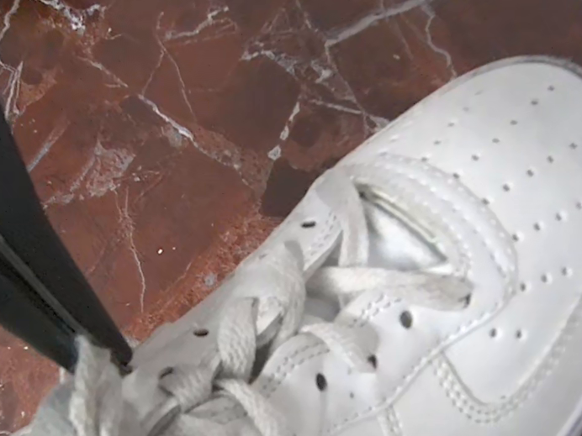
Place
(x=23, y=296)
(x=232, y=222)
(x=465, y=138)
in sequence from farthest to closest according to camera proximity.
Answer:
(x=232, y=222) → (x=465, y=138) → (x=23, y=296)

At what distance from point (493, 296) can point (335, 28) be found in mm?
172

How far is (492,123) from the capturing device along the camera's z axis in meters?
0.17

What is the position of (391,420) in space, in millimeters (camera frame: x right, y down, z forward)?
(22, 43, 125)

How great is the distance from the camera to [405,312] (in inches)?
5.23

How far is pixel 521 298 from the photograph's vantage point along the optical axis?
14.0cm

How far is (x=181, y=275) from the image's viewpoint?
0.758ft

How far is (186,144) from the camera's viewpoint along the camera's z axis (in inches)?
10.38

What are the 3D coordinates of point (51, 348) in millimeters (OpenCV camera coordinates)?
(-46, 23, 102)

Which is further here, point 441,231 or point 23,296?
point 441,231

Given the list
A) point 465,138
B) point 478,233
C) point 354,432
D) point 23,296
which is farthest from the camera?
point 465,138

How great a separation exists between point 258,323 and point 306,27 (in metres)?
0.19

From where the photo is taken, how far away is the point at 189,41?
29.5 cm

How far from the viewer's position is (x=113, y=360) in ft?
0.36

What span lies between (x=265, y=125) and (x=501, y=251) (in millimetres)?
141

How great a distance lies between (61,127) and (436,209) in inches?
8.37

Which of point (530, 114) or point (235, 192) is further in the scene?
point (235, 192)

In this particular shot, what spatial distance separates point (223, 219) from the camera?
0.787 feet

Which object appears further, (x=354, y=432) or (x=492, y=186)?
(x=492, y=186)

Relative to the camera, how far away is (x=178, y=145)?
0.26 meters

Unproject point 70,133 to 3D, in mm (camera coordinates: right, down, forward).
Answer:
(-111, -38, 284)

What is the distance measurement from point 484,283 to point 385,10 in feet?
0.56

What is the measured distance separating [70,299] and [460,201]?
9.4 centimetres
